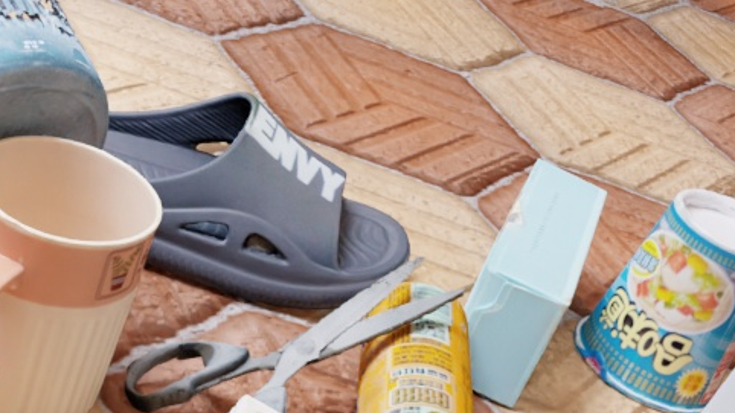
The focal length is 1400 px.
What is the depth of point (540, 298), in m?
0.80
